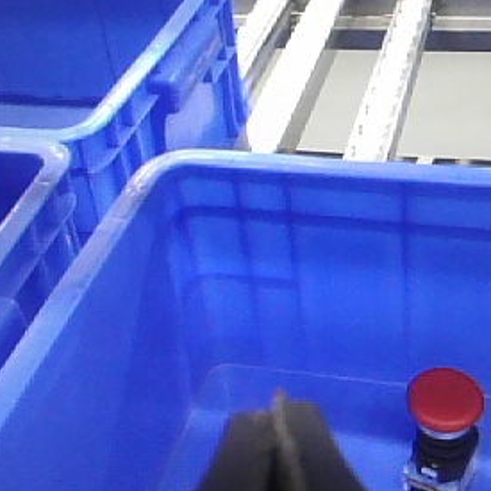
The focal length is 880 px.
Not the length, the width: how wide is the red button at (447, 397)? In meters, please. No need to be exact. 0.04
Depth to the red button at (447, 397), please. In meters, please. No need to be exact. 0.44
